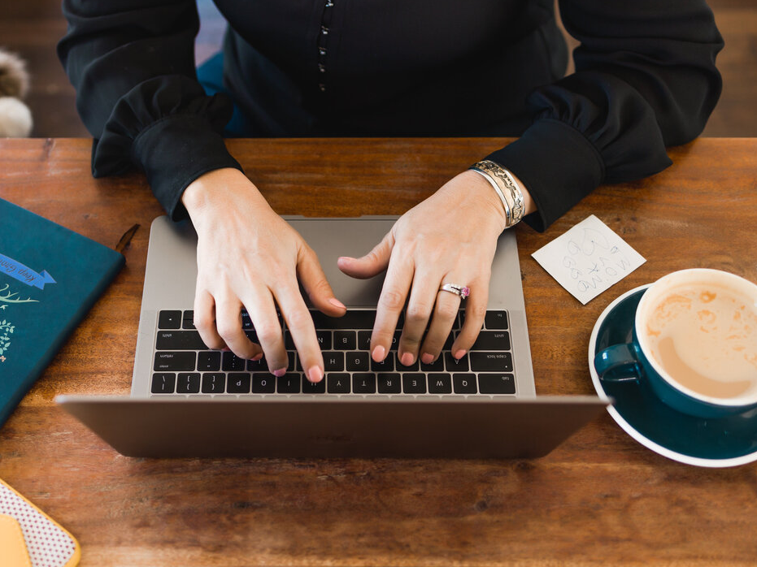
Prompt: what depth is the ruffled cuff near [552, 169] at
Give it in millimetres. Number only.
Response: 622

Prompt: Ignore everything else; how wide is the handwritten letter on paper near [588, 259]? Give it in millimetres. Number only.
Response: 81

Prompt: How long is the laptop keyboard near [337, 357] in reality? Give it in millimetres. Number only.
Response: 243

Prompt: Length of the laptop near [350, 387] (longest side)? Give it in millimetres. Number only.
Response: 364

